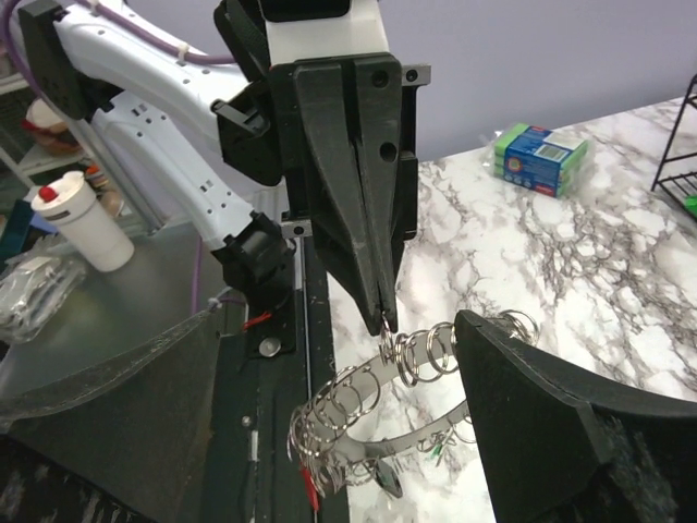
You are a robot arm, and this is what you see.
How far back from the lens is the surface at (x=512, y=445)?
9.5 cm or so.
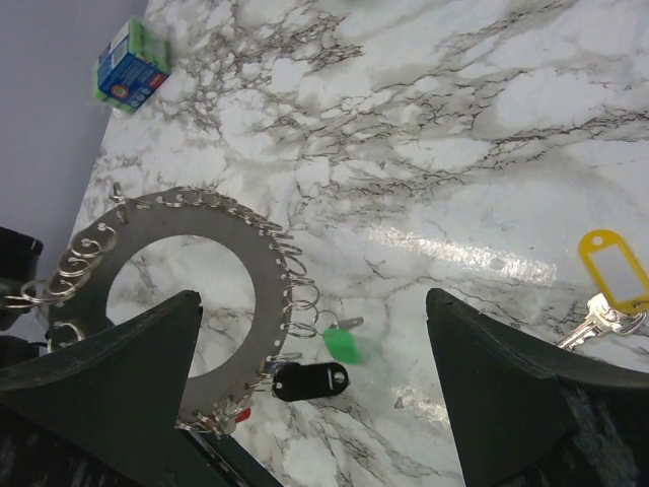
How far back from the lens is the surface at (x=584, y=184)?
23.4 cm or so.
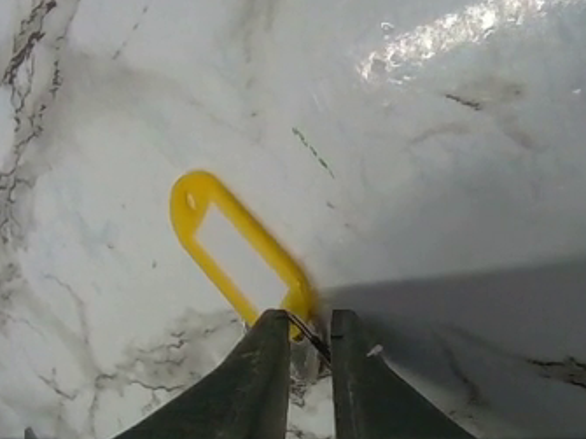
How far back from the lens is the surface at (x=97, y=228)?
21.3 cm or so.
